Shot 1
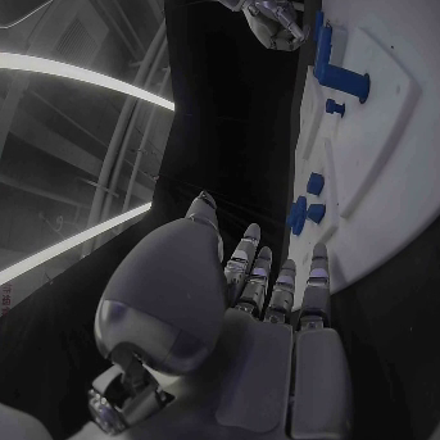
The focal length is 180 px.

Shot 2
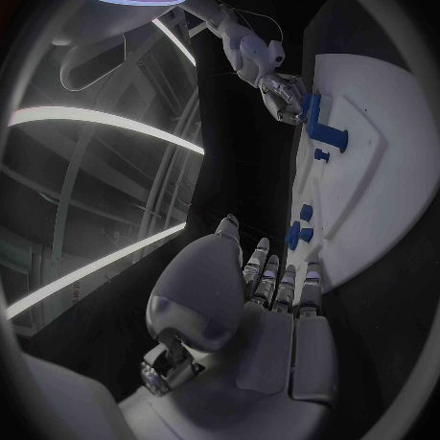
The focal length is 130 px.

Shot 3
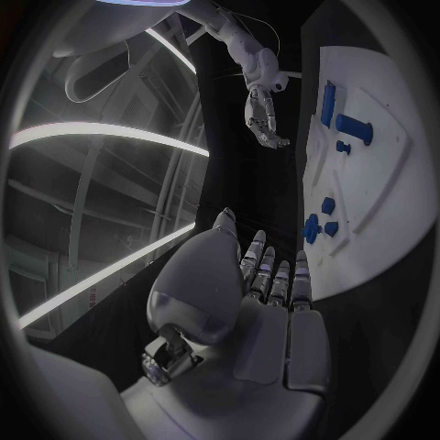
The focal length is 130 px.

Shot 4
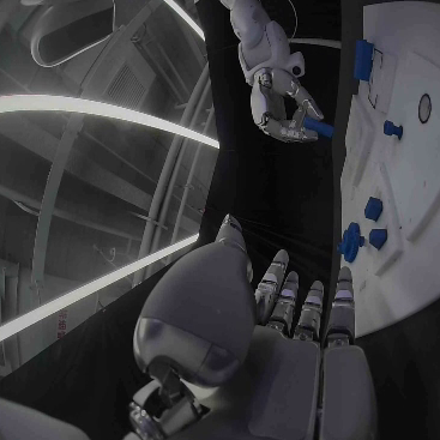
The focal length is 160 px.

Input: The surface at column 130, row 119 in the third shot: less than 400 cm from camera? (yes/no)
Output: yes
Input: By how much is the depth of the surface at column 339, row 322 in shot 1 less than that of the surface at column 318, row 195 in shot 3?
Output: 11.6 cm
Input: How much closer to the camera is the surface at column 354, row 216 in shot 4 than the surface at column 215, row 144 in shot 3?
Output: 143.8 cm
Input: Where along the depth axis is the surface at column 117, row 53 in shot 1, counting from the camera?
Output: 187.7 cm
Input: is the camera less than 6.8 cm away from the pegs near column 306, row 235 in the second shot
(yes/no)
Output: no
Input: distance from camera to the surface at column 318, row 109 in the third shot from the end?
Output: 14.7 cm
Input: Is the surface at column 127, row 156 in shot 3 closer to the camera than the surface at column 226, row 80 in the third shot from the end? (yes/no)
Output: no
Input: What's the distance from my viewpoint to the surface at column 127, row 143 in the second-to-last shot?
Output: 165.9 cm
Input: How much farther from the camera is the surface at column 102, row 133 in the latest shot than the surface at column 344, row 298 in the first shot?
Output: 161.6 cm
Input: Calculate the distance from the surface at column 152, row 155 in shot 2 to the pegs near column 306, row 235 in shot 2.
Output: 275.6 cm
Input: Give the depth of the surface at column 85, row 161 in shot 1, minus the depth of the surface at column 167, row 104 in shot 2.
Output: -60.1 cm
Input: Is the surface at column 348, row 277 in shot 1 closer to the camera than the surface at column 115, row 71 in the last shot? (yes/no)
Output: yes
